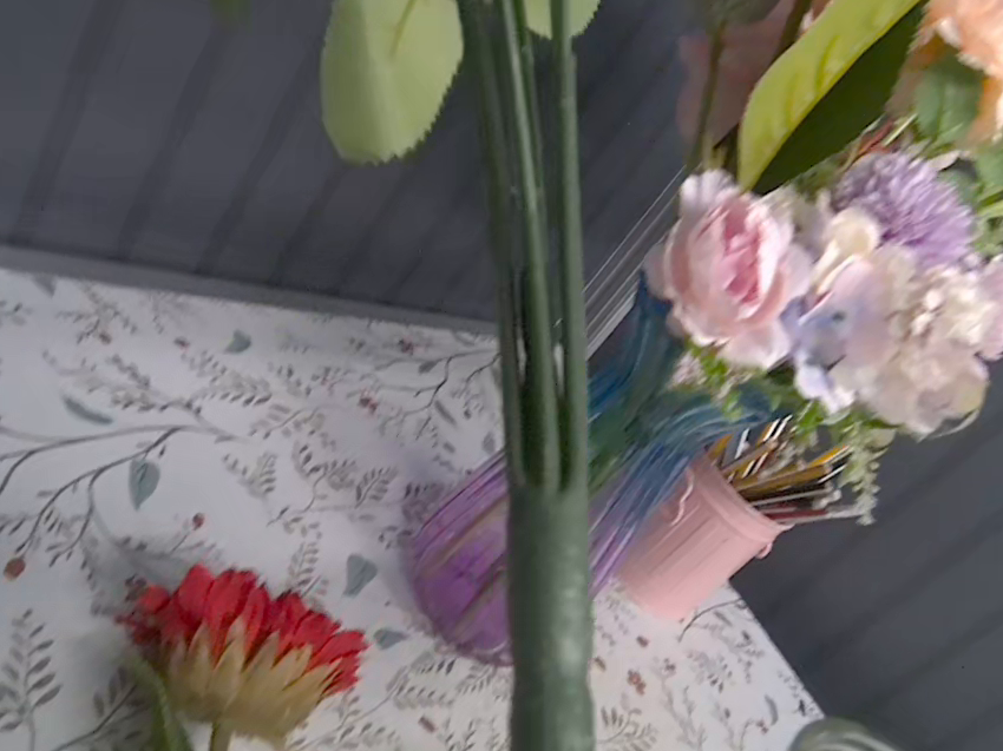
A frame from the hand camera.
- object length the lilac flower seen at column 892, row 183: 6 cm
